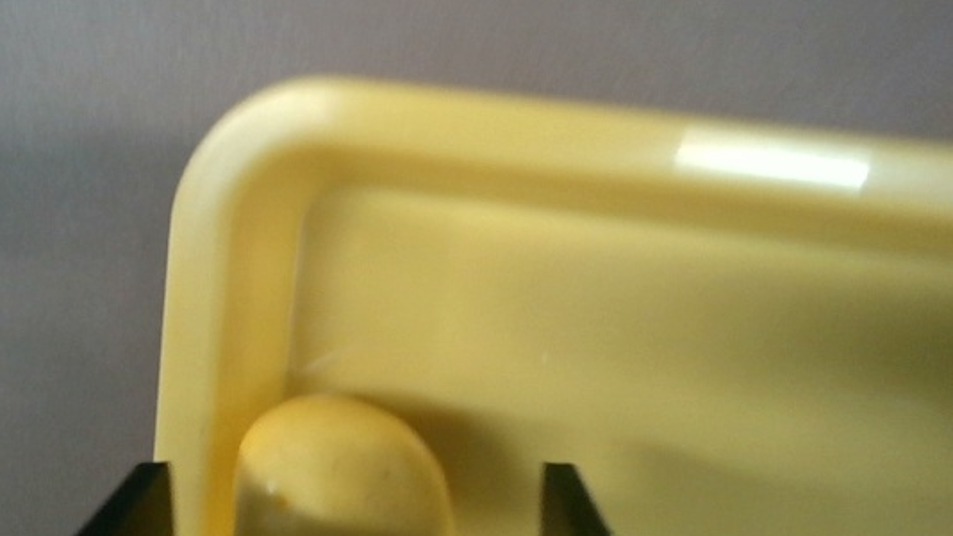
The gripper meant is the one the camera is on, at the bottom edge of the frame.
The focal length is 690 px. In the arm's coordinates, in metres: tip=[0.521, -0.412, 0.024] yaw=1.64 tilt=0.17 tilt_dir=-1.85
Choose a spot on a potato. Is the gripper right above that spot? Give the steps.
Potato: pixel (345, 531)
Going straight down, the gripper lands at: (358, 514)
Offset right in the image ~ -0.001 m
Offset up in the image ~ -0.001 m
Image right, in the arm's axes = (cos(yaw), sin(yaw)) = (cos(1.64), sin(1.64)) = (-0.069, 0.998)
Image up, in the arm's axes = (-sin(yaw), cos(yaw)) = (-0.998, -0.069)
Move = offset right * image right + offset up * image up = -0.001 * (-0.069, 0.998) + (-0.001) * (-0.998, -0.069) = (0.001, -0.001) m
Goal = tip + move = (0.521, -0.412) + (0.001, -0.001) = (0.522, -0.413) m
Distance to move = sqrt(0.001**2 + (-0.001)**2) = 0.001 m
Lined up (within 0.02 m)? 0.001 < 0.02, so yes
